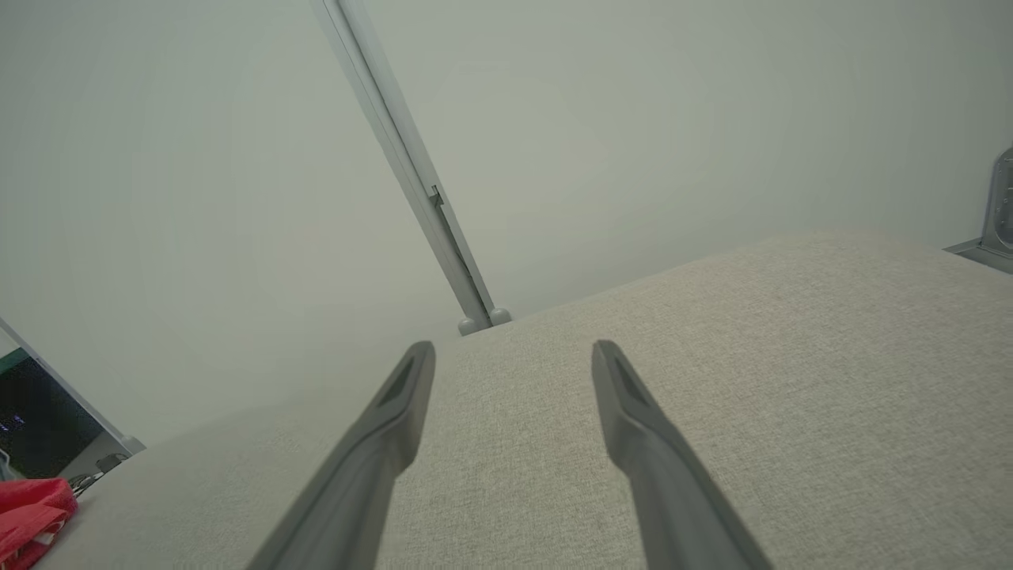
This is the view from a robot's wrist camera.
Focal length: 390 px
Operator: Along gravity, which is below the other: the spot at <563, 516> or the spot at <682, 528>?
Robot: spot at <563, 516>
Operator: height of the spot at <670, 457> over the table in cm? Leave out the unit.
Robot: 13.3
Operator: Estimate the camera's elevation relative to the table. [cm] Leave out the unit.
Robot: 19.7
